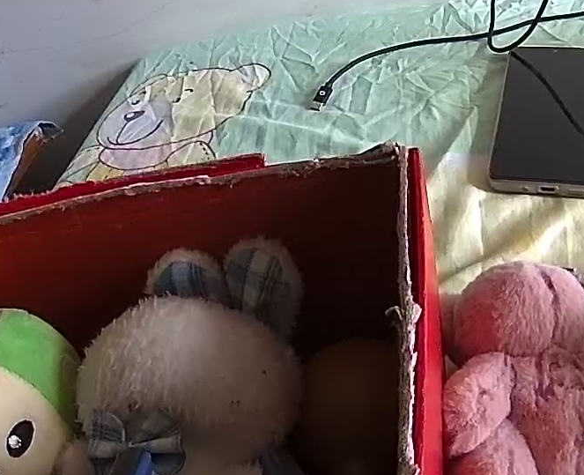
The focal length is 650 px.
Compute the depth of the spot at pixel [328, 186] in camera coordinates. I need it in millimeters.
The z-distance from the camera to the spot at pixel [328, 186] is 222 millimeters.
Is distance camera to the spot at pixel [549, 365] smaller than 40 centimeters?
Yes.
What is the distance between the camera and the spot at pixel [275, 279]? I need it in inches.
Measured from the camera, the spot at pixel [275, 279] is 9.4 inches away.
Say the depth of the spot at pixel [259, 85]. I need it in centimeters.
The camera is separated from the spot at pixel [259, 85] by 55.4 centimeters.
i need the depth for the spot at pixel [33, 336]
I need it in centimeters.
The spot at pixel [33, 336] lies at roughly 22.7 centimeters from the camera.
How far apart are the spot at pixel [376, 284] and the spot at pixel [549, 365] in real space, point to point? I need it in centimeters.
The actual distance between the spot at pixel [376, 284] and the spot at pixel [549, 365] is close to 7.5 centimeters.
